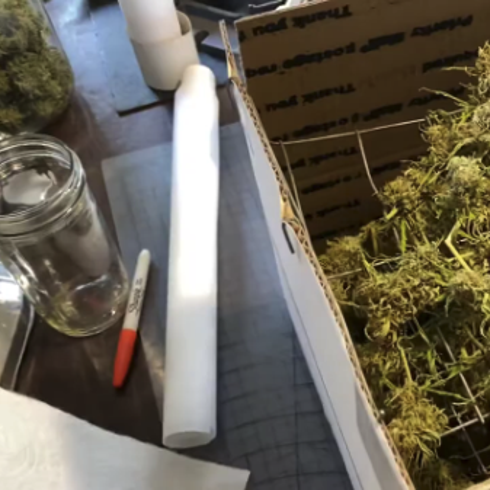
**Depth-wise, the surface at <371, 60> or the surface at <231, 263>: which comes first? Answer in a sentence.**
The surface at <371, 60> is the nearer one.

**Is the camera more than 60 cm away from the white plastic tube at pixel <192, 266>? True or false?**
True

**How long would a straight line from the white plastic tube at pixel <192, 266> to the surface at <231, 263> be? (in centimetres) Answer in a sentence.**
I'd say 7.0 cm.

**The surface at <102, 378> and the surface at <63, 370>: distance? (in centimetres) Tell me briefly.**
approx 3.4 cm

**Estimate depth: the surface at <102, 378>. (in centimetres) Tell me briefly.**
About 94.2 cm from the camera.

